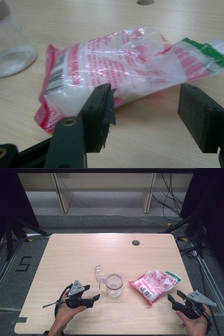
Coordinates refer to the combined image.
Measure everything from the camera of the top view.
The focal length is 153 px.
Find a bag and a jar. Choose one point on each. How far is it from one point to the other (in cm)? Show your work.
Bag: at (134, 66), depth: about 17.3 cm
Jar: at (4, 49), depth: about 21.2 cm
Gap across the image: about 18.3 cm
Depth gap = 21.2 - 17.3 = 3.9 cm
Total distance = sqrt(gap across the image^2 + depth gap^2) = sqrt(18.3^2 + 3.9^2) = 18.7 cm
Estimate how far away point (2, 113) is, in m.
0.191
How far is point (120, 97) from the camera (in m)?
0.155
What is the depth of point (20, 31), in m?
0.231
